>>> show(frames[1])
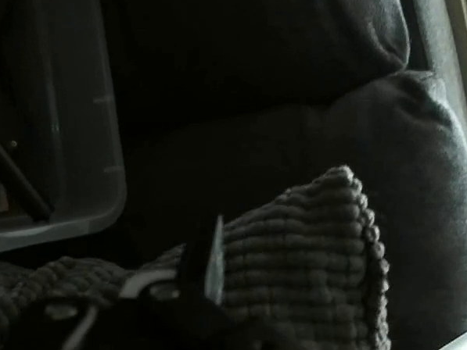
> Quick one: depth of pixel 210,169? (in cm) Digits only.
51.6
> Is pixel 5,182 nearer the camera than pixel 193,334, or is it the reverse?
pixel 193,334
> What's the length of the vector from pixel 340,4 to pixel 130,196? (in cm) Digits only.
25.1
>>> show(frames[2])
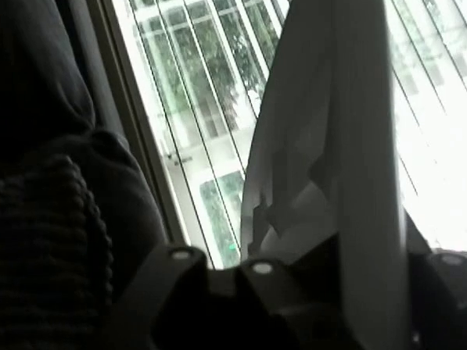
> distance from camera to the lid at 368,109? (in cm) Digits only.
13.4
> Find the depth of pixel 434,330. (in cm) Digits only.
11.9
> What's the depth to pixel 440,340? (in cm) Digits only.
11.4
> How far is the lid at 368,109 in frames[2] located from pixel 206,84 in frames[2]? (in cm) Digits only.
81.8
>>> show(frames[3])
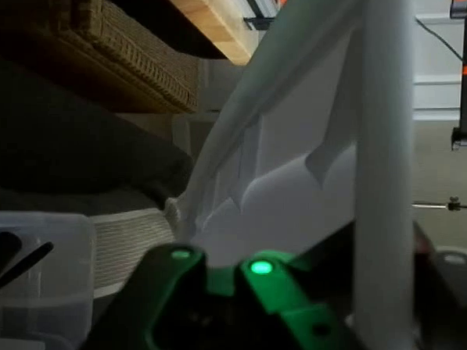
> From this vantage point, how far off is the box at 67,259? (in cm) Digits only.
61.6
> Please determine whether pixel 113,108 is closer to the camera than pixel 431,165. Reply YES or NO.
YES
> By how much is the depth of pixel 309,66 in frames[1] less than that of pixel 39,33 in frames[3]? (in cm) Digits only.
51.1
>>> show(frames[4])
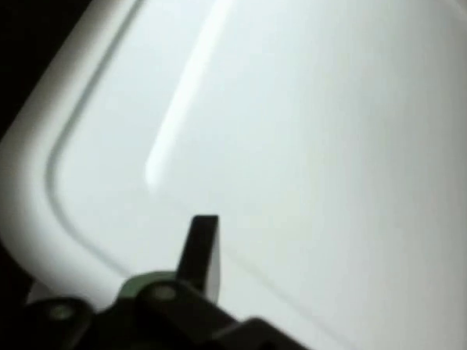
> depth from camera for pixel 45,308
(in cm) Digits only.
10.9
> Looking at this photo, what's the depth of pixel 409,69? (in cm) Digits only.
52.2
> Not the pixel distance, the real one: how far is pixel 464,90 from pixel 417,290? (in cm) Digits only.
27.7
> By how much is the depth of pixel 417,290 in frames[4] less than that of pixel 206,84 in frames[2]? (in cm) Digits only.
50.5
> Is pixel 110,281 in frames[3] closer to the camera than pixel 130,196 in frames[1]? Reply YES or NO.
NO
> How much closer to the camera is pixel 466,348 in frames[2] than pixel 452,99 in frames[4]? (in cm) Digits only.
47.8
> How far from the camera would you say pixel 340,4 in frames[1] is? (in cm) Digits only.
49.0
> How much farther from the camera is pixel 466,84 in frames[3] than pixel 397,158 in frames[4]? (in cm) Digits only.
52.9
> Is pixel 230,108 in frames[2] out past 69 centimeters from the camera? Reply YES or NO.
YES
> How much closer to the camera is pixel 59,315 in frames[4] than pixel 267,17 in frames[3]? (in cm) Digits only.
52.7
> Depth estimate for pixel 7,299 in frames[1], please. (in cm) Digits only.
38.5
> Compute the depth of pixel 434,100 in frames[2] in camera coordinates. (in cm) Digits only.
87.0
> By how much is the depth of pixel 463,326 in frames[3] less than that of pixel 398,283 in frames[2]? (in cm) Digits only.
2.0
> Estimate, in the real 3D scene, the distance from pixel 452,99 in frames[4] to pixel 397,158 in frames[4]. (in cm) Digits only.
16.1
